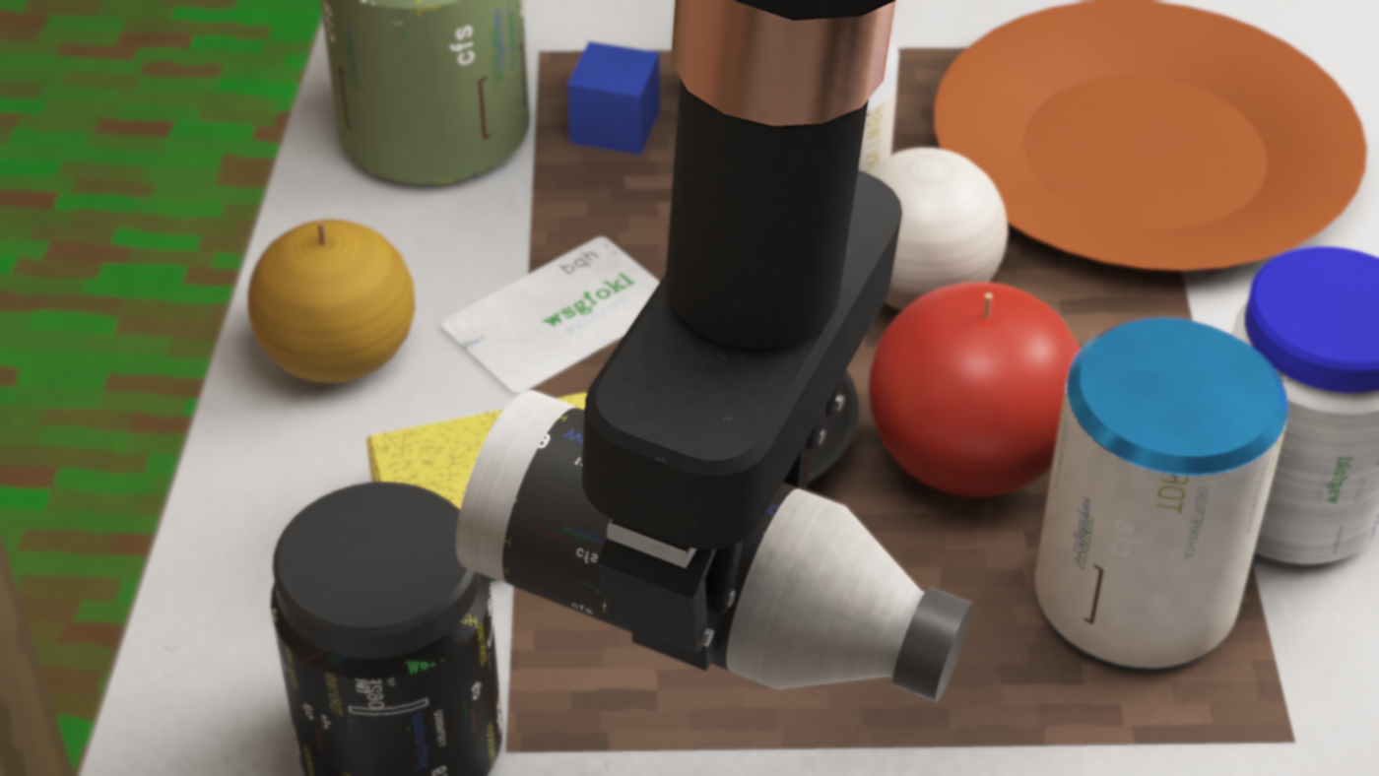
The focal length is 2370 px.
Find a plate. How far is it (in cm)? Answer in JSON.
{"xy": [1153, 133], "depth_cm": 105.8}
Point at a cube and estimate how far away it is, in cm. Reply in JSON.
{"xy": [614, 97], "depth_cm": 103.5}
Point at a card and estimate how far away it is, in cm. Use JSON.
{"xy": [554, 315], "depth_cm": 97.9}
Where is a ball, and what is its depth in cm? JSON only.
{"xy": [942, 223], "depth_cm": 93.4}
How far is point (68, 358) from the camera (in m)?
2.19
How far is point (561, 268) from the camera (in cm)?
99.9
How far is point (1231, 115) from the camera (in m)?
1.07
